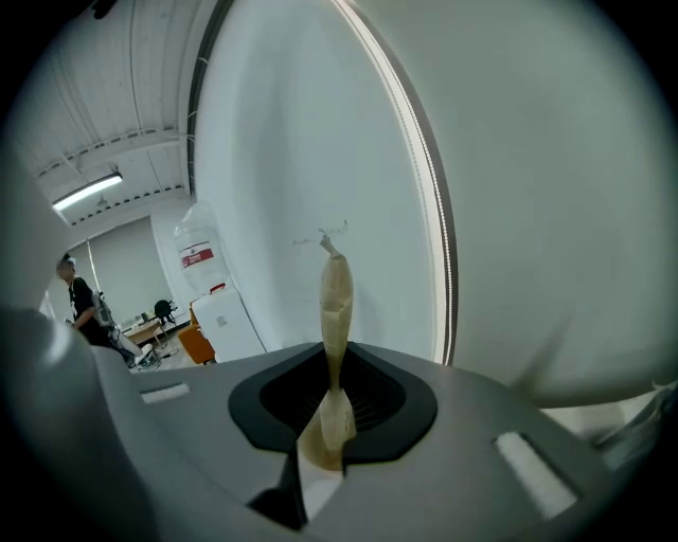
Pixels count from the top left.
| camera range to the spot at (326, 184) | 15.0 cm |
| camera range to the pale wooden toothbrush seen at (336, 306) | 8.9 cm |
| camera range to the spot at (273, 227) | 25.5 cm |
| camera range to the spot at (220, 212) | 59.0 cm |
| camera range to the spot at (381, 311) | 15.7 cm |
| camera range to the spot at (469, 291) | 22.2 cm |
